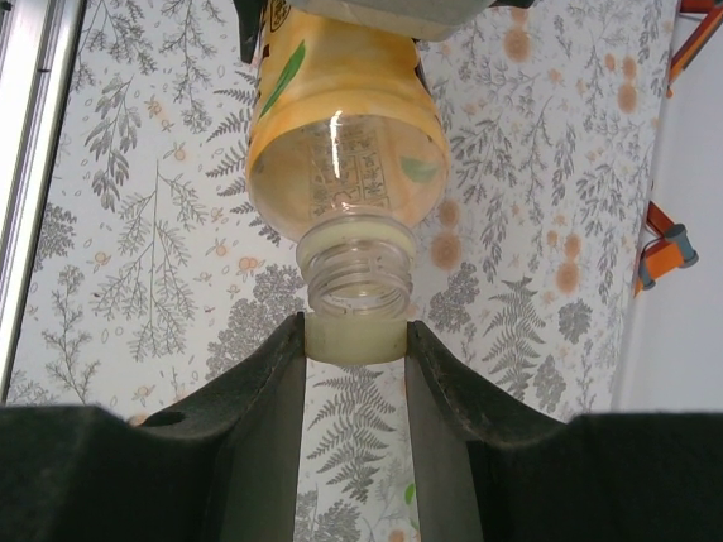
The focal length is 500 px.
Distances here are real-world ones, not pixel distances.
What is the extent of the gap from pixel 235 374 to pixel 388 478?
48.9 cm

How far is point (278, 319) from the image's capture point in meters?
0.47

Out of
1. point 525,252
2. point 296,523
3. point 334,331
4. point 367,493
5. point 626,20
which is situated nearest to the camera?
point 334,331

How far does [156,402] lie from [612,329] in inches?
23.09

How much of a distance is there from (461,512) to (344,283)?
0.08 m

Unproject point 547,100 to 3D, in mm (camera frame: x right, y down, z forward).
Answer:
(230, -210, 607)

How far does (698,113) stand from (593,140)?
0.19 meters

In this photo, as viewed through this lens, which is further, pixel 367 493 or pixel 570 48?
pixel 570 48

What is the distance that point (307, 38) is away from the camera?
0.15 metres

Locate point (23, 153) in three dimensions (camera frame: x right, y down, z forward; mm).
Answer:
(-258, -90, 375)

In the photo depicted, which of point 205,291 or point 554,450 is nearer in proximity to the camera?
point 554,450

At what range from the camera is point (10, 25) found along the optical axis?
1.203 feet

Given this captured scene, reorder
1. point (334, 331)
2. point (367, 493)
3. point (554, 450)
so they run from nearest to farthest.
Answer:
point (554, 450) → point (334, 331) → point (367, 493)

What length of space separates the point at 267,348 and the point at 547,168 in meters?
0.58

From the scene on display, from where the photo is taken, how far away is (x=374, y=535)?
53.6cm

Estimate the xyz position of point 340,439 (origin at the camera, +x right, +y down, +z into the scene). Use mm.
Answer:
(-21, 172, 510)

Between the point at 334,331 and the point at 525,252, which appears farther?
the point at 525,252

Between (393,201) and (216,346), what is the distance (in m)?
0.34

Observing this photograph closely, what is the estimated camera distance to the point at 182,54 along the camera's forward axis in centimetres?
42.0

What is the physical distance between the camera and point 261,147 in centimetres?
14.2

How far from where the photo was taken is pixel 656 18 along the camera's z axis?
0.69m

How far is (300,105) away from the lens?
0.14m

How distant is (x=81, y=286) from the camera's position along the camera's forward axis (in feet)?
1.31
